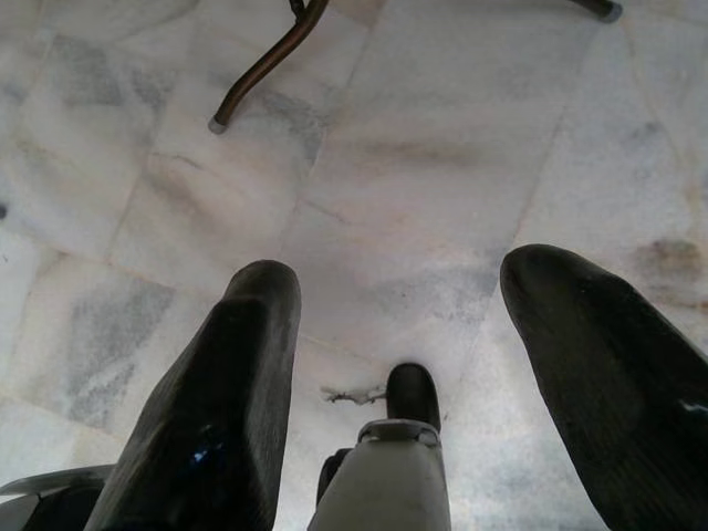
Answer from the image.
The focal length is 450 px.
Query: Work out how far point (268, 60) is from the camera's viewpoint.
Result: Approx. 60.1 cm
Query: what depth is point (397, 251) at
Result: Approx. 65.3 cm
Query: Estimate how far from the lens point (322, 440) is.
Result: Approx. 63.5 cm
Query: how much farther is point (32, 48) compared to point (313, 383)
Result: Approx. 19.5 cm
